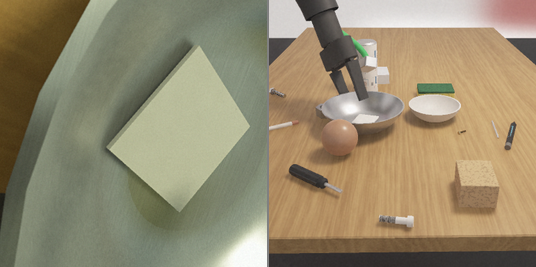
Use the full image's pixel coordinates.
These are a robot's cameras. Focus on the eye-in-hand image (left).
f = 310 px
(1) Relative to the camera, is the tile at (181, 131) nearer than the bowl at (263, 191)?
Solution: Yep.
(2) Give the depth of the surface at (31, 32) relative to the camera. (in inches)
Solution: I'd estimate 3.3 in.
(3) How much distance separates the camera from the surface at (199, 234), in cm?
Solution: It's 14.3 cm away.
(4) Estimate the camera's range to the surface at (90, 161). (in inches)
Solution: The depth is 3.7 in.
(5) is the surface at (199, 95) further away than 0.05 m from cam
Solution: Yep.
